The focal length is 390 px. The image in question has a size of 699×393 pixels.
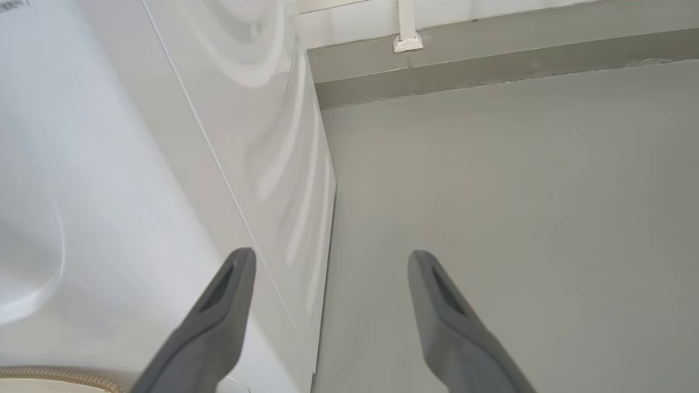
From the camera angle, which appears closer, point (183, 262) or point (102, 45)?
point (102, 45)

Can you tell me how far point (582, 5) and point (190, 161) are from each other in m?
1.14

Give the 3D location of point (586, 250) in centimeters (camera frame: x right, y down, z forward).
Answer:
(31.4, 7.2, 53.7)

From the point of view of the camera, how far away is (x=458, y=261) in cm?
55.8

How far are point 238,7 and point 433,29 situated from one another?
33.81 inches

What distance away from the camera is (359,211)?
67.3 centimetres

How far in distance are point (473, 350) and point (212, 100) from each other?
22.7cm

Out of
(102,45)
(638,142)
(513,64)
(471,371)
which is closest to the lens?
(471,371)

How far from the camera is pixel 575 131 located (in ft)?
2.44

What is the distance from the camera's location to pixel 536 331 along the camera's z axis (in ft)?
1.51

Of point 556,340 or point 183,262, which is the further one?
point 556,340

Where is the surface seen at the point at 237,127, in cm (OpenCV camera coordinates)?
(-8.4, -5.1, 28.5)

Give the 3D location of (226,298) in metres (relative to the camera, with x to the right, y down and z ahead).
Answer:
(-0.027, 0.022, 0.083)

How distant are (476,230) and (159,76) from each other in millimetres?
509

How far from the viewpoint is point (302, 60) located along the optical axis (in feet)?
1.73

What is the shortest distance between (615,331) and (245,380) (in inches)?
15.94

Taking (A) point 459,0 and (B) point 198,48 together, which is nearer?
(B) point 198,48

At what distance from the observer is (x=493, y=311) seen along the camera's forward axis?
0.49 meters

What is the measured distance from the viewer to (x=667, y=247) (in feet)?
1.70

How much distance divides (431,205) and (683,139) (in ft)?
1.43

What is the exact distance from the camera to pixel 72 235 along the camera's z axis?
0.23m

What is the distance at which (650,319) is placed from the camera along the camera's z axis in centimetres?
45.0

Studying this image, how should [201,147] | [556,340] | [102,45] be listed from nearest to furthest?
[102,45] < [201,147] < [556,340]
